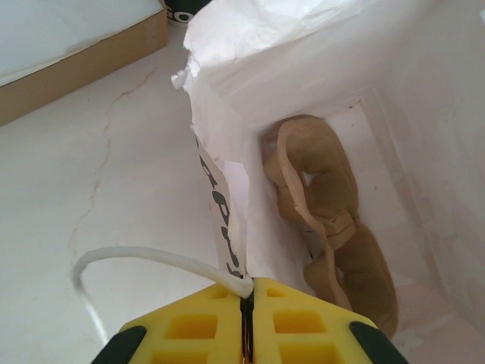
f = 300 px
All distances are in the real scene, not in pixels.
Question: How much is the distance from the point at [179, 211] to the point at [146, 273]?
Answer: About 66 mm.

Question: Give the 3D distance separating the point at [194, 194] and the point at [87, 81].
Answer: About 150 mm.

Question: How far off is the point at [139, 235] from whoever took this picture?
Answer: About 286 mm.

